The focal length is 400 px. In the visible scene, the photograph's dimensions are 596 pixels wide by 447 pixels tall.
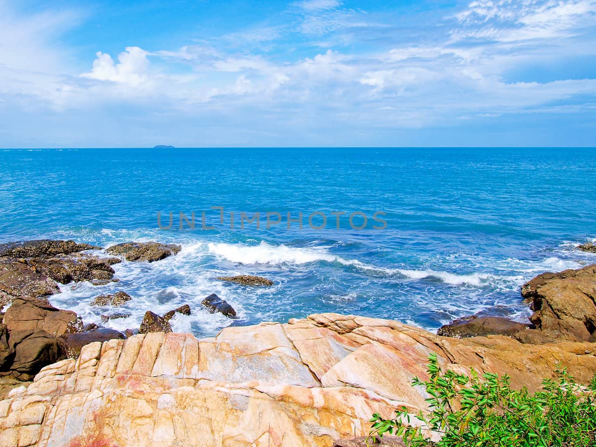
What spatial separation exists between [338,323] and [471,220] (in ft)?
115

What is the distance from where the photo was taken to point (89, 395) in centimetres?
1062

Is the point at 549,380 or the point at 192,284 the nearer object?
the point at 549,380

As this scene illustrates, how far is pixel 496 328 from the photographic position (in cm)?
1978

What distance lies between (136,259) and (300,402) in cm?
2447

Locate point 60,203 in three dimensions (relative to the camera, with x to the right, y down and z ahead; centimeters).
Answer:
(-3304, -271, 5335)

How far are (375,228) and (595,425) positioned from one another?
35519 millimetres

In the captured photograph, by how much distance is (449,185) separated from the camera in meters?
77.0

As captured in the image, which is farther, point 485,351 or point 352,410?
point 485,351

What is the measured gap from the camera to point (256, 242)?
36.7 meters

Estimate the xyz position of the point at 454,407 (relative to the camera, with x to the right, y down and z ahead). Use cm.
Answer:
(438, 521, 1174)

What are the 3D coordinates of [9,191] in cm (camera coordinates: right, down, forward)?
(-4778, -530, 6308)

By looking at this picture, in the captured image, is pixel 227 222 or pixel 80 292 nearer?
pixel 80 292

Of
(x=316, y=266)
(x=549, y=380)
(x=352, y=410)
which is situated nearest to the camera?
(x=549, y=380)

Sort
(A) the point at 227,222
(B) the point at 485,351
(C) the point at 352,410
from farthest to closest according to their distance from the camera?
(A) the point at 227,222, (B) the point at 485,351, (C) the point at 352,410

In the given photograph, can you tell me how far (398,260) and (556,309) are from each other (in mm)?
13702

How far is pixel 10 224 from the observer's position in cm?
4020

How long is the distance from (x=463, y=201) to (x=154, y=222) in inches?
1639

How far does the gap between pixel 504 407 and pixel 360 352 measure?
658 cm

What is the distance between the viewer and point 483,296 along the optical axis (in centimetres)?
2576

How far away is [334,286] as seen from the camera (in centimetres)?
2716

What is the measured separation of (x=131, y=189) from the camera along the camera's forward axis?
7003 centimetres

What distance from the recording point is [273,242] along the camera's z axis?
122ft
